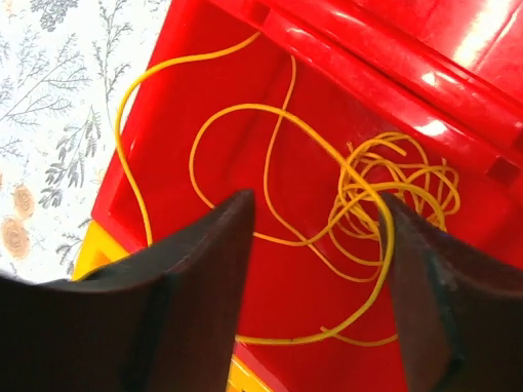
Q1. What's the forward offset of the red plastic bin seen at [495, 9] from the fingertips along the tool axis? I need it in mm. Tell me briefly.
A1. 73 millimeters forward.

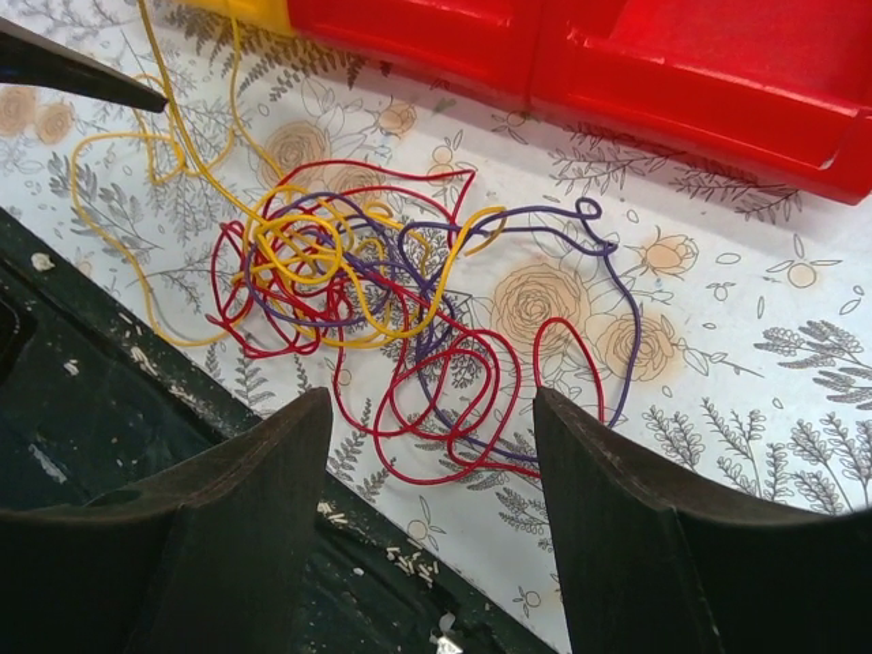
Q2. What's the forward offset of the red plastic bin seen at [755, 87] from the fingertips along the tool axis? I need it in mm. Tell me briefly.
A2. 89 millimeters forward.

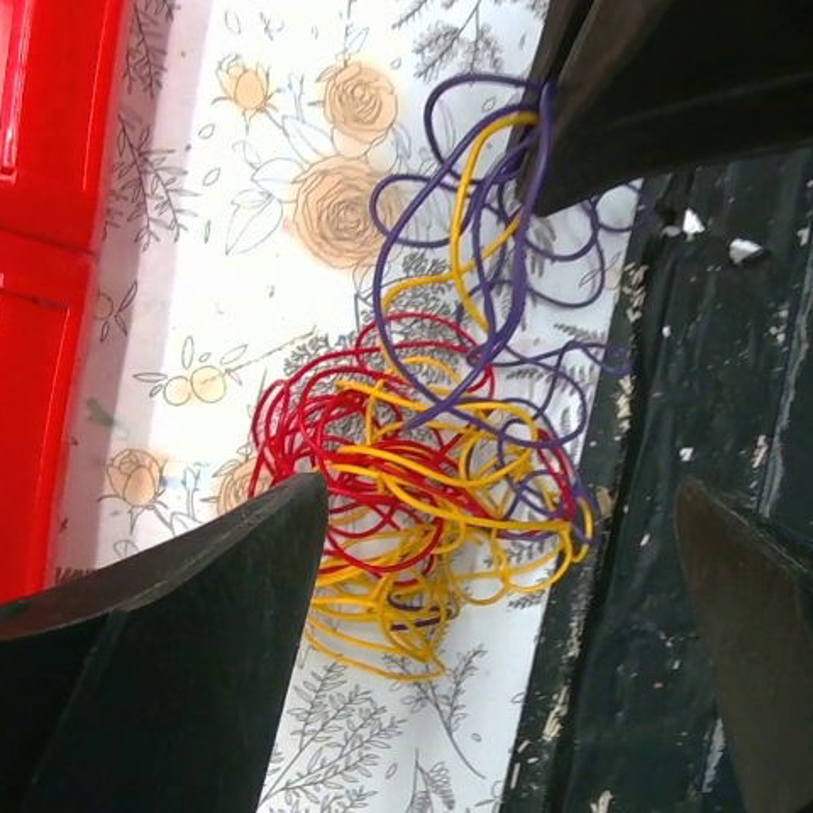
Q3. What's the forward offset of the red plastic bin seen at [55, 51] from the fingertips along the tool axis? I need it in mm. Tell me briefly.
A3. 106 millimeters forward.

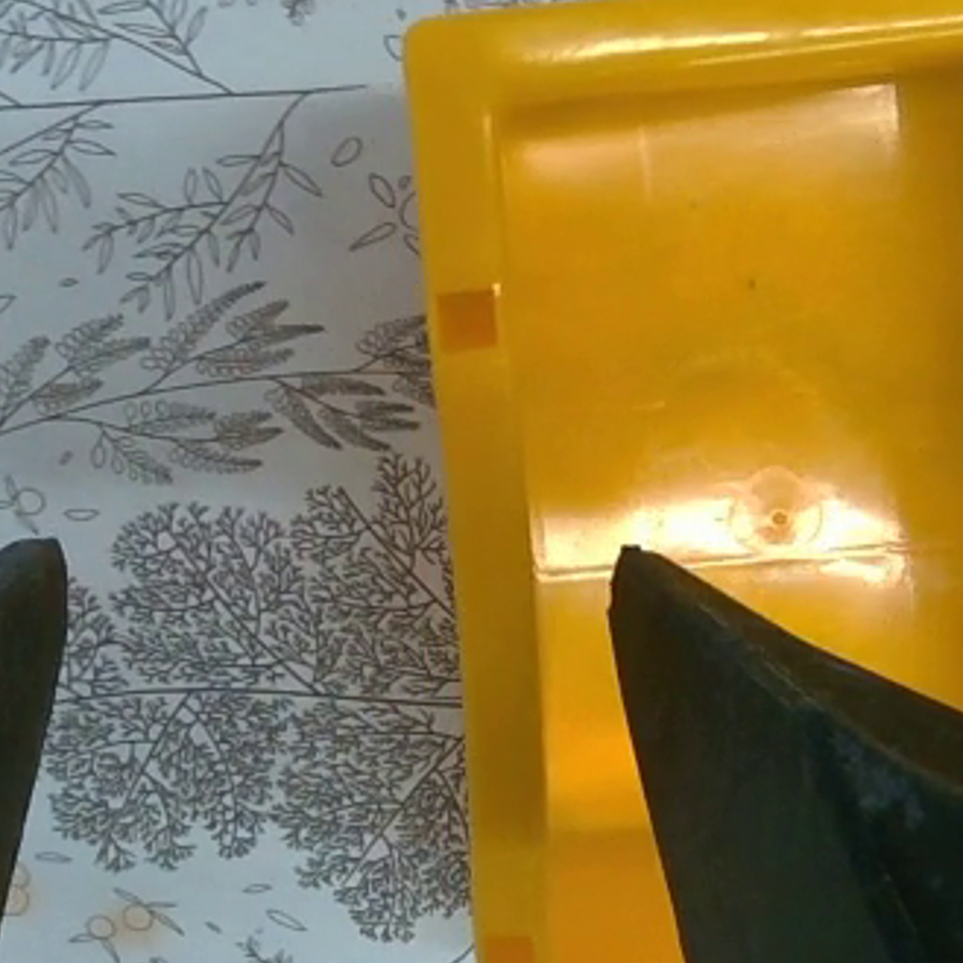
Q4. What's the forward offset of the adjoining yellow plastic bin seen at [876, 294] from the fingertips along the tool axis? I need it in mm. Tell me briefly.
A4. 70 millimeters forward.

